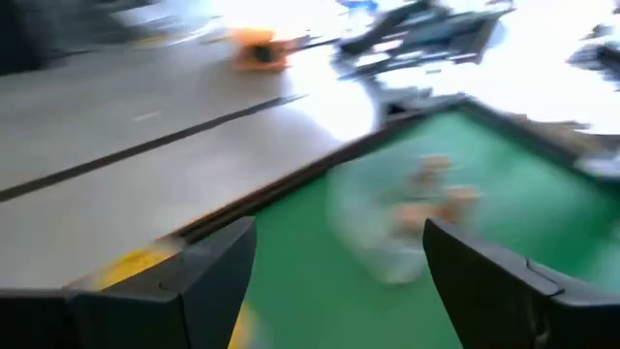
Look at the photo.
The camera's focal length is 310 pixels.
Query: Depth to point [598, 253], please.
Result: approx. 41.2 centimeters
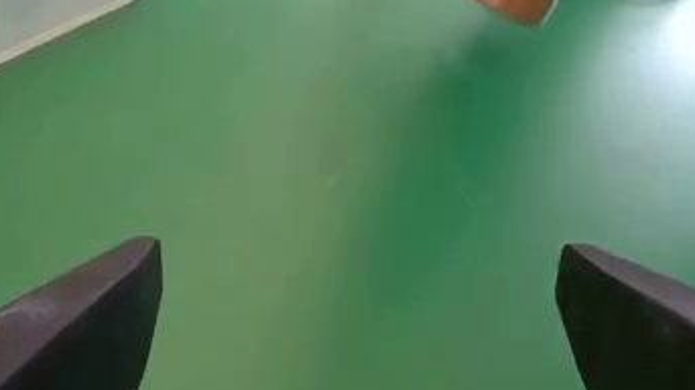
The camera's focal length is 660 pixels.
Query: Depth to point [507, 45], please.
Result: approx. 35.9 centimeters
